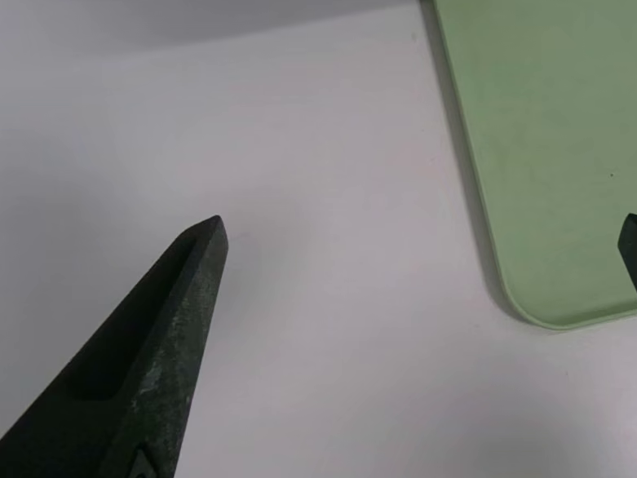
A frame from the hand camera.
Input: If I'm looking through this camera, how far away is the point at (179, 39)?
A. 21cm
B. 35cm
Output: B
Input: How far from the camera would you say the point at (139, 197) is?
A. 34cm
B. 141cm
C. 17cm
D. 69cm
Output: A
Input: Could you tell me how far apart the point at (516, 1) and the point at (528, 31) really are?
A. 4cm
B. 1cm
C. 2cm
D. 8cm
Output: C
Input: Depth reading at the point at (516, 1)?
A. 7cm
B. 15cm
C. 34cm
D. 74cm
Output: C
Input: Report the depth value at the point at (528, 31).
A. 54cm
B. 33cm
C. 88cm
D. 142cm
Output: B
